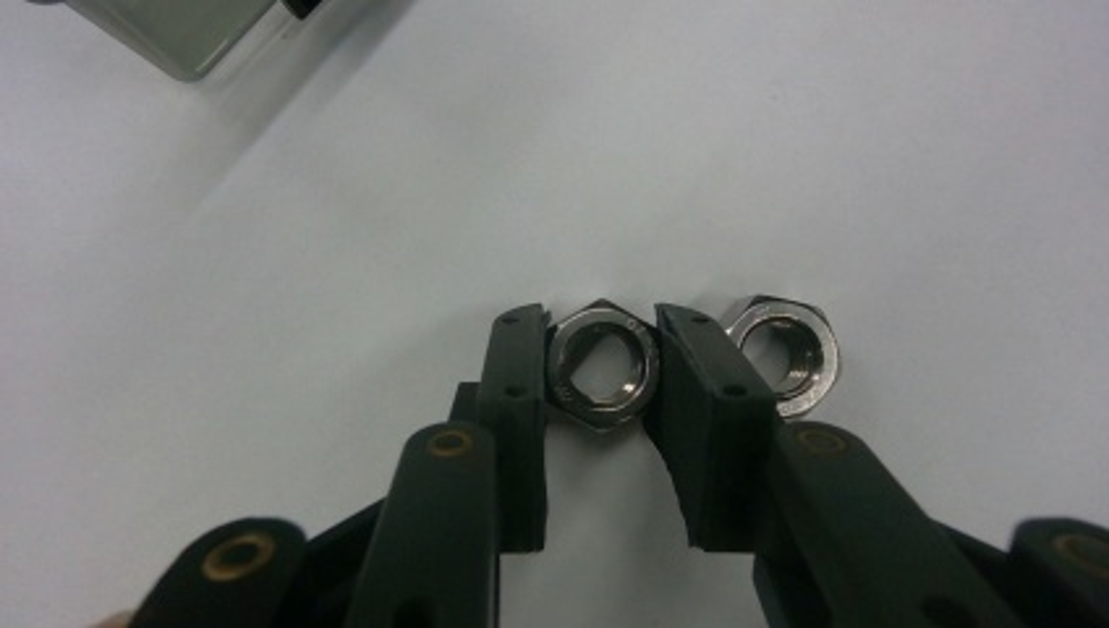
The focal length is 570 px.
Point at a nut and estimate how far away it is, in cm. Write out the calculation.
Pixel: (796, 320)
Edges: (757, 296), (823, 396)
Size in pixels = sqrt((823 - 757)**2 + (396 - 296)**2) = 120 px
Physical size ~ 2.0 cm
Distance = focal length * physical size / size in pixels = 570 * 2.0 / 120 = 9.5 cm
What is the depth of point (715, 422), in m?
0.065
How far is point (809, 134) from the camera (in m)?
0.113
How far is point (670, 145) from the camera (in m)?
0.113
